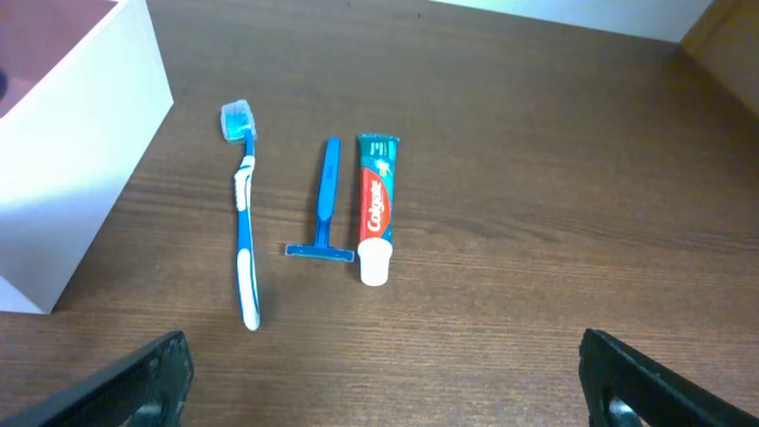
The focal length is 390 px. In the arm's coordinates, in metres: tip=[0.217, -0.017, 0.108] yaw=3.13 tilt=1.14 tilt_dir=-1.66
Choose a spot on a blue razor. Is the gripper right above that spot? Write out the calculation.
Blue razor: pixel (320, 250)
Where the gripper would land: below the picture
Error right in the picture: about -0.017 m
Error up in the picture: about 0.109 m
Picture right, in the arm's axes = (cos(yaw), sin(yaw)) = (cos(3.13), sin(3.13)) = (-1.000, 0.012)
Picture up, in the arm's axes = (-sin(yaw), cos(yaw)) = (-0.012, -1.000)
Move = error right * picture right + error up * picture up = -0.017 * (-1.000, 0.012) + 0.109 * (-0.012, -1.000) = (0.016, -0.109) m
Goal = tip + move = (0.217, -0.017) + (0.016, -0.109) = (0.233, -0.126) m
Length of the move = sqrt(0.016^2 + (-0.109)^2) = 0.110 m
Lined up (within 0.02 m)? 0.110 >= 0.02, so no
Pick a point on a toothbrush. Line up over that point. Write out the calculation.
Toothbrush: pixel (238, 125)
Where the gripper would land: below the picture
Error right in the picture: about -0.093 m
Error up in the picture: about 0.214 m
Picture right, in the arm's axes = (cos(yaw), sin(yaw)) = (cos(3.13), sin(3.13)) = (-1.000, 0.012)
Picture up, in the arm's axes = (-sin(yaw), cos(yaw)) = (-0.012, -1.000)
Move = error right * picture right + error up * picture up = -0.093 * (-1.000, 0.012) + 0.214 * (-0.012, -1.000) = (0.090, -0.215) m
Goal = tip + move = (0.217, -0.017) + (0.090, -0.215) = (0.307, -0.232) m
Length of the move = sqrt(0.090^2 + (-0.215)^2) = 0.233 m
Lined up before moving (within 0.02 m)? 0.233 >= 0.02, so no
